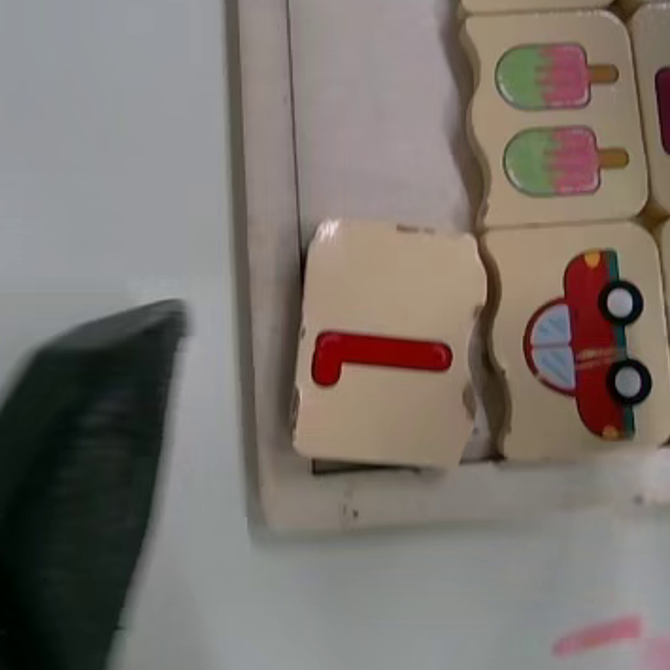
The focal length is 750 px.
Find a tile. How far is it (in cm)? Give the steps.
Pixel: (395, 293)
Opposite edges: (378, 462), (400, 227)
Apparent size = √((400 - 378)² + (462 - 227)²) = 236 px
Actual size ≈ 3.6 cm
Depth = focal length · actual size / apparent size = 750 · 3.6 / 236 = 11.4 cm
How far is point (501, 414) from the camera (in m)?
0.118
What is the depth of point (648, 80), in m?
0.123
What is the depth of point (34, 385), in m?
0.072
